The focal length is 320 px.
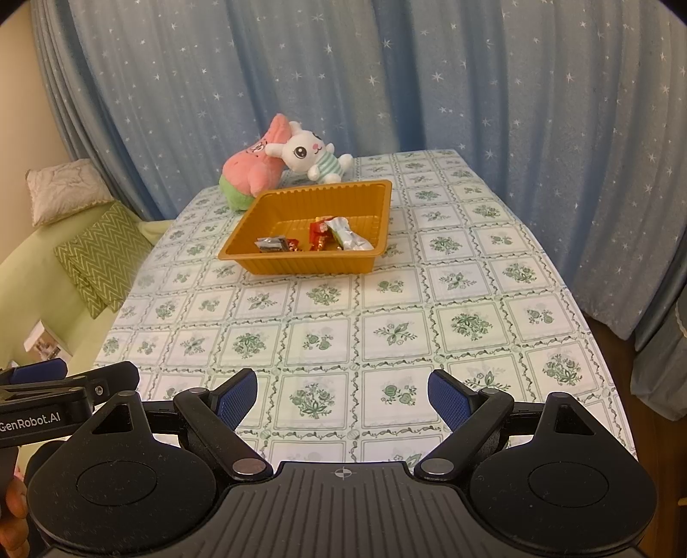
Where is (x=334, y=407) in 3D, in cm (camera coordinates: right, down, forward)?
(-1.0, 12.4, 34.6)

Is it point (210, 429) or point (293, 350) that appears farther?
point (293, 350)

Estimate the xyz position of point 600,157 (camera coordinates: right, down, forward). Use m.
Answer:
(0.776, -0.422, 0.664)

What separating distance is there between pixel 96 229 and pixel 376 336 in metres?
1.34

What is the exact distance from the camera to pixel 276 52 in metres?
0.73

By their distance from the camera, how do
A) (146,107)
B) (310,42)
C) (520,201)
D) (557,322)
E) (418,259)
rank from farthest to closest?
(146,107), (520,201), (310,42), (418,259), (557,322)

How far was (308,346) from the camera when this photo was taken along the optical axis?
0.41 meters

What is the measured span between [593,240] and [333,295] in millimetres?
1068

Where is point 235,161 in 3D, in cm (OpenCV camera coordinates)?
(-24.8, -31.3, 66.6)

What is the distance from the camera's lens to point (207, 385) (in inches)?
15.53

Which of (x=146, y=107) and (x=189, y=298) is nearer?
(x=189, y=298)

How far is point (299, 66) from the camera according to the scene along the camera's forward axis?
76.6 centimetres

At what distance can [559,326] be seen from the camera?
1.153 feet

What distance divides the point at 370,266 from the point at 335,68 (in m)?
0.69

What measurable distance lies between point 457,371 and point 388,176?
1.756ft

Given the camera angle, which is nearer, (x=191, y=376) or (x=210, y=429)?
(x=210, y=429)

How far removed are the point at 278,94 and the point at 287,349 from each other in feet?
2.68

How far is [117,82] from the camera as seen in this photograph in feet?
2.87

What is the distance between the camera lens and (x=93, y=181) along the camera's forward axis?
3.619 ft

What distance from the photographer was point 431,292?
1.454 feet

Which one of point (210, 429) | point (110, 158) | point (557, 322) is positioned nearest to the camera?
point (210, 429)

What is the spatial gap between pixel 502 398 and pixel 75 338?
1.54m

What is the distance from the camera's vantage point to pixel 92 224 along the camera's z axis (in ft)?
3.57
